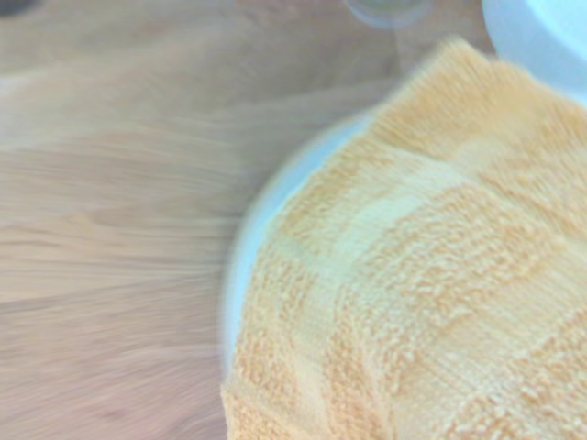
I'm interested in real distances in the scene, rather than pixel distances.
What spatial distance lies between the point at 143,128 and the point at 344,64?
134 mm

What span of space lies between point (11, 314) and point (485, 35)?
0.34m

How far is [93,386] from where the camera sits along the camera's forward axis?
340 millimetres

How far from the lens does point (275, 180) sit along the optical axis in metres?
0.34

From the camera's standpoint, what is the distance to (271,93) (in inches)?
13.56

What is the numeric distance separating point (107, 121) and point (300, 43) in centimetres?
13.4

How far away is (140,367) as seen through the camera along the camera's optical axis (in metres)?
0.34

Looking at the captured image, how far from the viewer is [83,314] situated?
0.35m

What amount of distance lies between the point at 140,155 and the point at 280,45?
0.370 ft

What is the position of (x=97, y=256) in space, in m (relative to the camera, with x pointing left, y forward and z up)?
(0.129, 0.350, -0.021)

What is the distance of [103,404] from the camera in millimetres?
337

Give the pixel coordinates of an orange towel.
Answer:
[431,293]

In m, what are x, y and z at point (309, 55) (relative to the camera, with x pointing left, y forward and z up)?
(-0.005, 0.343, 0.104)

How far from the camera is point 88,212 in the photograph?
354mm

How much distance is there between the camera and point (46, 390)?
0.34 m
